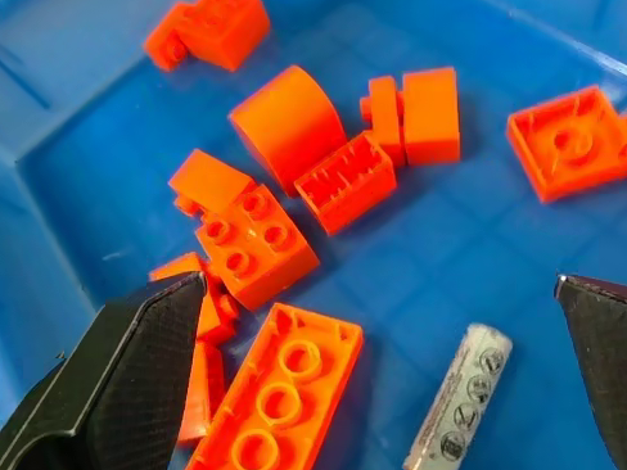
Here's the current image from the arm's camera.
> is pixel (361, 288) behind pixel (135, 384) depth-wise
yes
> Who is nearer to the camera, pixel (288, 87) or pixel (337, 105)? Tell me briefly.
Looks like pixel (288, 87).
> I need to know: is pixel (343, 420) over 0.23m from the camera?
no
> How long would a straight line from pixel (135, 384) to pixel (288, 87) be? Tell me briefly.
They're about 0.137m apart.
> What distance separates pixel (300, 260) from the camera? Tell me briefly.
It's roughly 0.173m from the lens.
> What is the direct line distance between pixel (343, 420) and pixel (300, 260)? Tell me briefly.
0.054m
> What is the direct line distance between pixel (361, 288) and pixel (452, 238)? Tell me briefly.
roughly 0.036m
